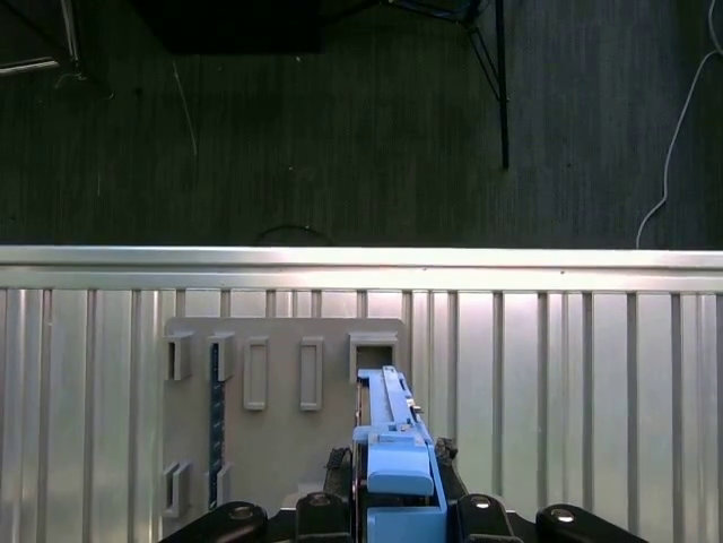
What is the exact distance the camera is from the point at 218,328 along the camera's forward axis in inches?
14.89

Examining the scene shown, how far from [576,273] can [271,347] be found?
27.2 cm

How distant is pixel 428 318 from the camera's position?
389mm

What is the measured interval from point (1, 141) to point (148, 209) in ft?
1.482

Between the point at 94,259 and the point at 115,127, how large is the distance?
1011 millimetres

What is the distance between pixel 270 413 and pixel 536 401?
0.229 meters

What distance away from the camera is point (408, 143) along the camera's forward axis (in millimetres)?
1188

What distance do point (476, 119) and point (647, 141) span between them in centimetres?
47.0

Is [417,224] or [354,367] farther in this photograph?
[417,224]

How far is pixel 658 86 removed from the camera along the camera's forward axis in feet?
3.936

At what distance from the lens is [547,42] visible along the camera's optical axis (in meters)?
1.199

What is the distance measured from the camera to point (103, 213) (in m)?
1.209

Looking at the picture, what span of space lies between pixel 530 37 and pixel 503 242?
1.845 ft

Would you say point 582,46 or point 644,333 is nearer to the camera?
point 644,333

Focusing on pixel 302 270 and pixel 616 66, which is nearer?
pixel 302 270

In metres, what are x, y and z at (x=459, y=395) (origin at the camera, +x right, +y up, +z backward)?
(0.085, -0.103, -0.387)

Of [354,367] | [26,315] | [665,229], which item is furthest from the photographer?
[665,229]

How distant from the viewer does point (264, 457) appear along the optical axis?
0.377m

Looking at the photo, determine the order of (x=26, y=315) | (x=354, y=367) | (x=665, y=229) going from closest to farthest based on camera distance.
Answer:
(x=354, y=367)
(x=26, y=315)
(x=665, y=229)

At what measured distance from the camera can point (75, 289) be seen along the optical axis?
38.7 centimetres

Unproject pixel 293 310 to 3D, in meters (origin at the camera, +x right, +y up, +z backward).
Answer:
(-0.059, -0.029, -0.387)

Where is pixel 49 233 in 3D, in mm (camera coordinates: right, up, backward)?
(-856, 118, -1211)

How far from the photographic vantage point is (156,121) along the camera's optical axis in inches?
47.40
